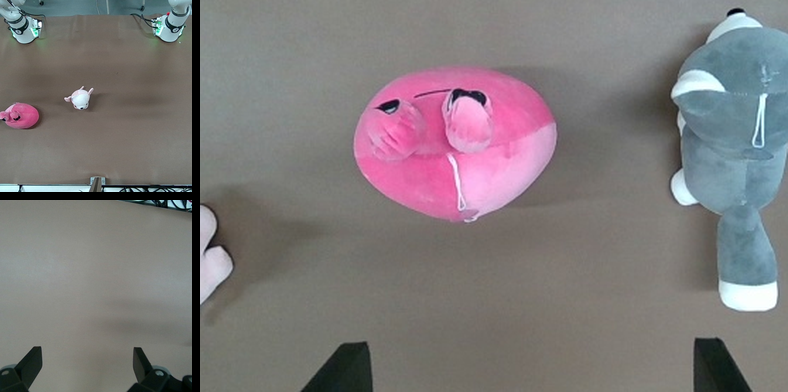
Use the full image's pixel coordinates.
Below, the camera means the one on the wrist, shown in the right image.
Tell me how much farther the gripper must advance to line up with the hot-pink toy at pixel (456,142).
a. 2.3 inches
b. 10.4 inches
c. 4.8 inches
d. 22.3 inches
b. 10.4 inches
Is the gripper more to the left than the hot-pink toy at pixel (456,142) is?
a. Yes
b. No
b. No
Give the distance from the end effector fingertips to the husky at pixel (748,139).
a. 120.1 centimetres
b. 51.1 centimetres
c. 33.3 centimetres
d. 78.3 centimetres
c. 33.3 centimetres
